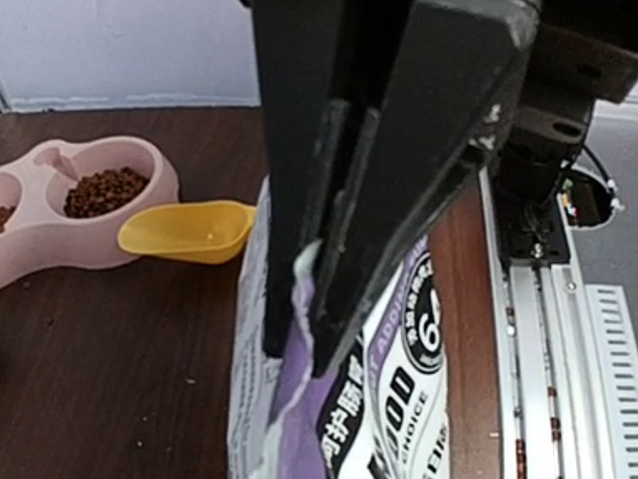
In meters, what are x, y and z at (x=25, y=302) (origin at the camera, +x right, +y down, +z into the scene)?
(-0.290, 0.064, 0.503)

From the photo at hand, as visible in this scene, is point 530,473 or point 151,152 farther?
point 151,152

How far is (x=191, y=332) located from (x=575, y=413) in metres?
0.33

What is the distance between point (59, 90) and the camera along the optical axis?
31.13 inches

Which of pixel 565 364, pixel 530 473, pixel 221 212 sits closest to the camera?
pixel 530 473

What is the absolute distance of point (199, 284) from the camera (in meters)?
0.51

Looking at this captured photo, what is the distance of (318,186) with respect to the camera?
0.10 meters

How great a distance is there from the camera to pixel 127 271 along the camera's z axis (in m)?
0.53

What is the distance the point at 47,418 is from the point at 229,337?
0.17 metres

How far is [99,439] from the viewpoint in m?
0.41

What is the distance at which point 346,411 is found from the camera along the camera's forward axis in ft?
0.50

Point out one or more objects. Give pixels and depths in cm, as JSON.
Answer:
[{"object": "pink double bowl", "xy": [49, 256], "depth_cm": 52.3}, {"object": "yellow scoop", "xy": [186, 231], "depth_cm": 50.0}, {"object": "metal rail", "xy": [553, 384], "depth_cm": 42.1}]

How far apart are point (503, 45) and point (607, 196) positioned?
21.43 inches

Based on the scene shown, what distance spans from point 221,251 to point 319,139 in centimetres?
40.5

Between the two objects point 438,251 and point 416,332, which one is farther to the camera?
point 438,251

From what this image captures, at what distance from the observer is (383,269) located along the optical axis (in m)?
0.11

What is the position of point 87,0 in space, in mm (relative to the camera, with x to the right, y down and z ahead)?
(-314, -327, 676)

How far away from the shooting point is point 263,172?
0.61 meters
